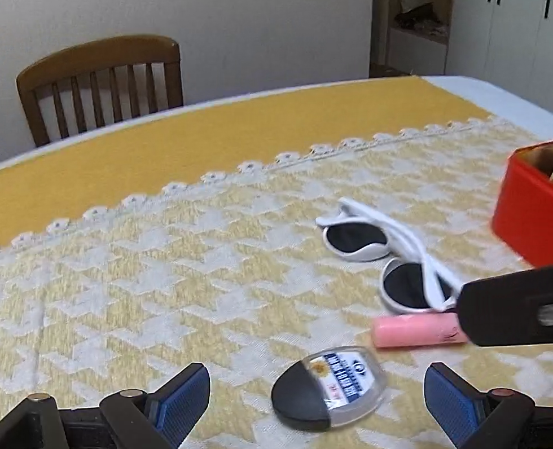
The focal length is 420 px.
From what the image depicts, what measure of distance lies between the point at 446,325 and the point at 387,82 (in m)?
0.448

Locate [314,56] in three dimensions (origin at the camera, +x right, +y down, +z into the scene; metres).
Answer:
(0.110, -0.533, 1.257)

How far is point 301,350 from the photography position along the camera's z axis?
21.3cm

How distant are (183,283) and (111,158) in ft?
0.710

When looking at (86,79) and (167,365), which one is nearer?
(167,365)

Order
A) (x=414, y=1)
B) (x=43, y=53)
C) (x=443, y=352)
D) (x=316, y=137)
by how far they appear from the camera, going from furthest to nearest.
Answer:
(x=414, y=1) > (x=43, y=53) > (x=316, y=137) > (x=443, y=352)

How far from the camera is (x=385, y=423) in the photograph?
174mm

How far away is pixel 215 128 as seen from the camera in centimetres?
44.3

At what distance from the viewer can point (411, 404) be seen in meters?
0.181

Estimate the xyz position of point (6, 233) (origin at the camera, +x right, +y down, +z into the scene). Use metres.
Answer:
(-0.239, 0.001, 0.319)

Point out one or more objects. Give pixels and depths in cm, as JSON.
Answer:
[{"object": "houndstooth cloth", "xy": [96, 287], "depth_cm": 26.0}, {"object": "round case", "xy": [328, 395], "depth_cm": 17.3}]

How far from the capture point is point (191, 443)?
0.172 m

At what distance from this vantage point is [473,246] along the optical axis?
27.4cm

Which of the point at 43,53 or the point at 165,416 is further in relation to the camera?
the point at 43,53

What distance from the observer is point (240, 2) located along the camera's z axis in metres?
1.066

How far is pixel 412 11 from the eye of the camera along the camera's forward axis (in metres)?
2.703

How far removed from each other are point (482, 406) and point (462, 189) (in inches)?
10.83

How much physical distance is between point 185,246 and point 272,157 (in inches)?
5.35
